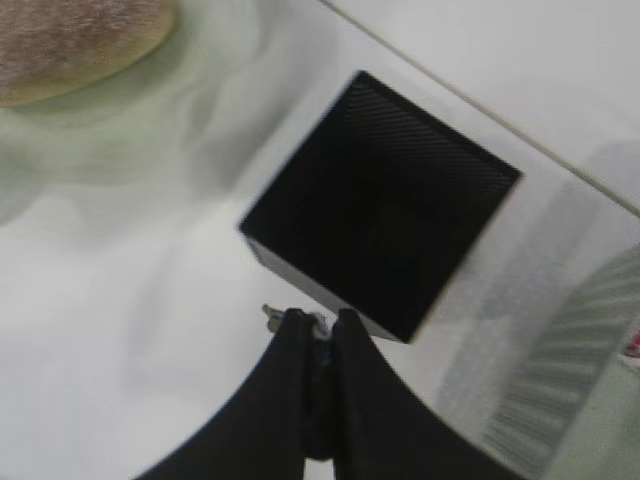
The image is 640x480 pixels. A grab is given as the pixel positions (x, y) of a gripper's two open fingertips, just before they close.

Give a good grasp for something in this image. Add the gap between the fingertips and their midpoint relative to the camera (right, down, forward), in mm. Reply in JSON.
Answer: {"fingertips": [[279, 158], [460, 282]], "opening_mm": 90, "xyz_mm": [19, -1, 202]}

